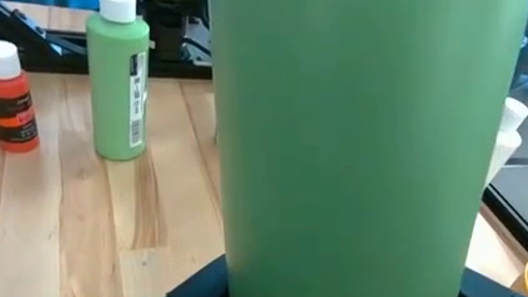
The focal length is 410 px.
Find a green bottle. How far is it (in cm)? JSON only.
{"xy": [117, 30], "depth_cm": 33.0}
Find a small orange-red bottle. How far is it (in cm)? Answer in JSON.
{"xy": [4, 79], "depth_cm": 33.7}
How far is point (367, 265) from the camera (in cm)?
6.0
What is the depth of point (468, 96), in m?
0.053
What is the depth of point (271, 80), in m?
0.053
